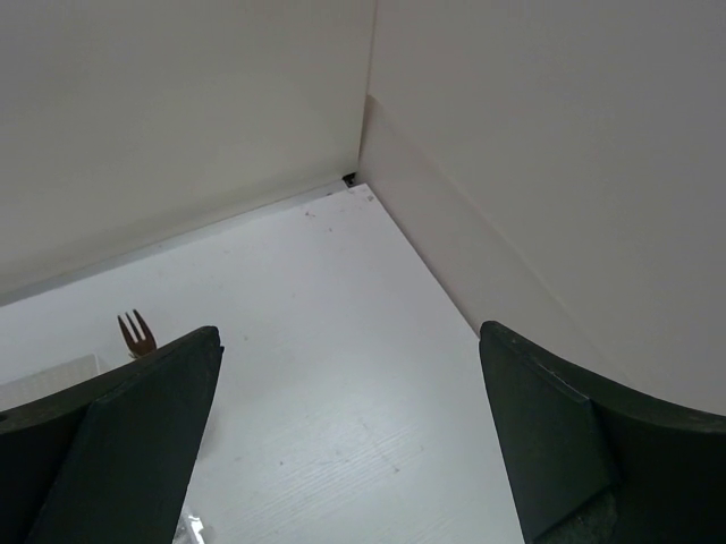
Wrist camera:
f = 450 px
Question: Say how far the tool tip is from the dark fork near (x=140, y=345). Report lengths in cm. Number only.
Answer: 34

